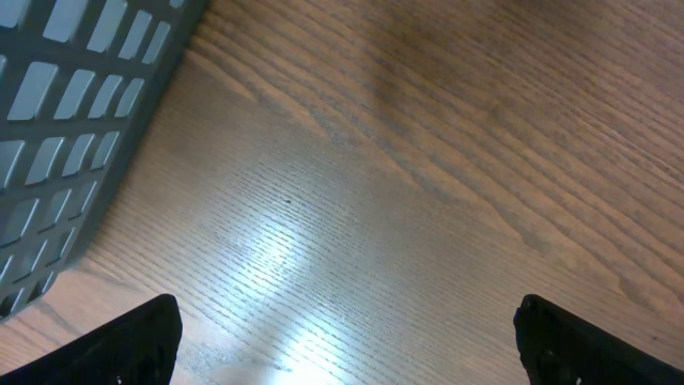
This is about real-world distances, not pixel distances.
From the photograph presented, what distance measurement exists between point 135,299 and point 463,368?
0.277m

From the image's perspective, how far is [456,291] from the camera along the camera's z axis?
269 millimetres

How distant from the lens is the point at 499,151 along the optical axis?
24.9cm

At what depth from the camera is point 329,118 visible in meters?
0.253

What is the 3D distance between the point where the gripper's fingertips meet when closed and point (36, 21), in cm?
14.7

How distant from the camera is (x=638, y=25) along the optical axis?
229mm

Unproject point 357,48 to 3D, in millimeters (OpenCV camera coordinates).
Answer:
(10, -102, 243)

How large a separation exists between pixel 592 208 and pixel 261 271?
25.4 cm

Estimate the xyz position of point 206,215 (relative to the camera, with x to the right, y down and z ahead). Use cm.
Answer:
(-10.8, 1.7, 27.2)

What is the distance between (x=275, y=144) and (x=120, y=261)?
0.540 feet

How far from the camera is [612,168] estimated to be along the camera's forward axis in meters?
0.245

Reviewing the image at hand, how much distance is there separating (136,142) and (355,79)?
16.8cm

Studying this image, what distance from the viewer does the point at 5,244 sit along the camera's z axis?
0.572 feet

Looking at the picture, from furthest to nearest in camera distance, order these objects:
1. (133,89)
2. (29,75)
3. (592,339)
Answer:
(133,89)
(29,75)
(592,339)

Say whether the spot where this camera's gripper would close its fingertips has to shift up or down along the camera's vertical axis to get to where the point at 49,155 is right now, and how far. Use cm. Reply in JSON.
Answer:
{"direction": "up", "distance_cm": 5.2}

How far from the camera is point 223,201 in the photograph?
0.269 metres

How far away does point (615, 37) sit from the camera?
23.1cm

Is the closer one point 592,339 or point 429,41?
point 592,339

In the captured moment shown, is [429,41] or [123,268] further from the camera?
[123,268]

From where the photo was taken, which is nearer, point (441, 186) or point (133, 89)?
point (133, 89)

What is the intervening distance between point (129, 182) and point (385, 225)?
0.667 feet

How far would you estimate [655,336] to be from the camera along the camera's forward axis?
0.866 feet

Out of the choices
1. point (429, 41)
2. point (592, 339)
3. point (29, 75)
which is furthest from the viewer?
point (429, 41)

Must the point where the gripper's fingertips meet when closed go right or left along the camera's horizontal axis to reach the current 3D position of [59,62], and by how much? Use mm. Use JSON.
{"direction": "left", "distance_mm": 117}

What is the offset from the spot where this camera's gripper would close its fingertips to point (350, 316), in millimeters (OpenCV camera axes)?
(6, 65, 183)

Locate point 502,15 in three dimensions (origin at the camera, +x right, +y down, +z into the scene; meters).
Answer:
(0.108, -0.121, 0.234)

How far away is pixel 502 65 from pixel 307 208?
172 mm
